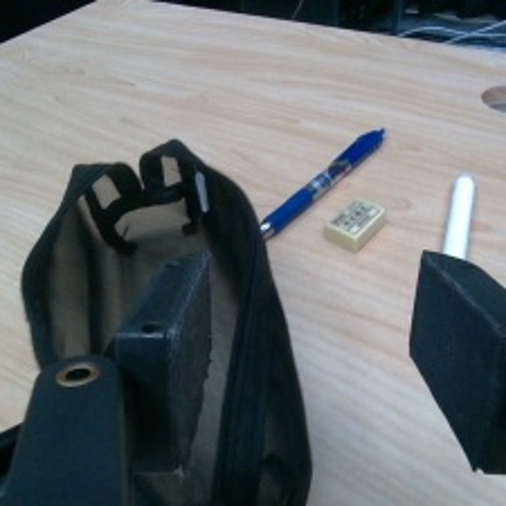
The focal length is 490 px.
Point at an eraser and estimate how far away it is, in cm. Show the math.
Location: (356, 223)
Endpoints: (335, 244), (375, 204)
Size in the image = sqrt((375 - 335)^2 + (244 - 204)^2) = 57 px
Actual size: about 3.5 cm
Distance = focal length * actual size / size in the image = 490 * 3.5 / 57 = 30.1 cm
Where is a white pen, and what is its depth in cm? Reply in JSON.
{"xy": [462, 196], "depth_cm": 29.7}
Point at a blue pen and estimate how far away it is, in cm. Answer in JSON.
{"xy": [369, 140], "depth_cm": 34.9}
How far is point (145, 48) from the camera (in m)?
0.53
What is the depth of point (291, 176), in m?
0.34
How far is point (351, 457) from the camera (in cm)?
20.1
